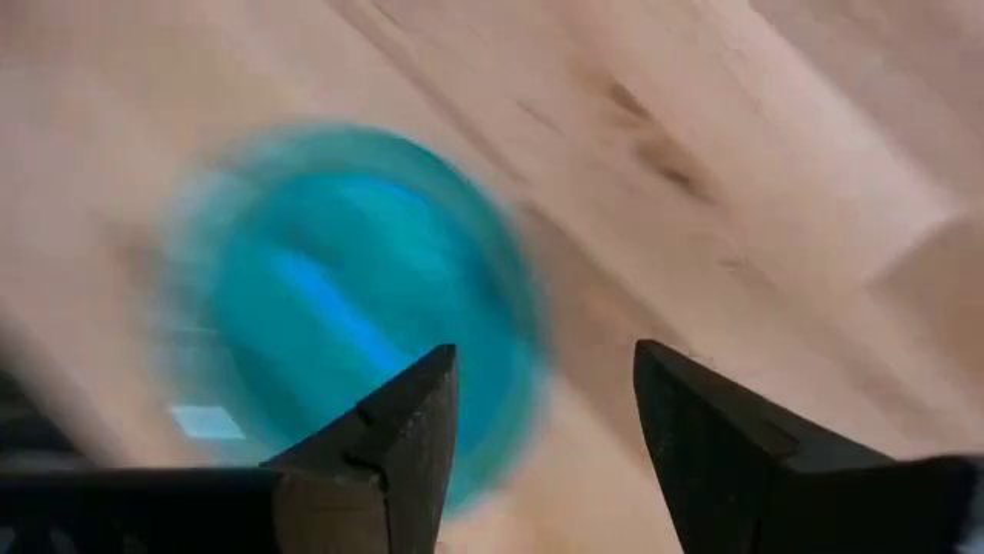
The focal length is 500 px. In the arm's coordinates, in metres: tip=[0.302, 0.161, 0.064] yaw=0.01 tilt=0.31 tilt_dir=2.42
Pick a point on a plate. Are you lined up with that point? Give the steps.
Plate: pixel (362, 308)
Going straight down, the gripper lands at: (574, 300)
Offset right in the image ≈ -0.081 m
Offset up in the image ≈ -0.006 m
Image right, in the arm's axes = (cos(yaw), sin(yaw)) = (cos(0.01), sin(0.01)) = (1.000, 0.010)
Image up, in the arm's axes = (-sin(yaw), cos(yaw)) = (-0.010, 1.000)
Move = offset right × image right + offset up × image up = -0.081 × (1.000, 0.010) + (-0.006) × (-0.010, 1.000) = (-0.081, -0.007) m
Target = tip + move = (0.302, 0.161) + (-0.081, -0.007) = (0.221, 0.154) m
Distance to move = √((-0.081)² + (-0.007)²) = 0.081 m
Lined up (within 0.02 m)? 0.081 ≥ 0.02, so no
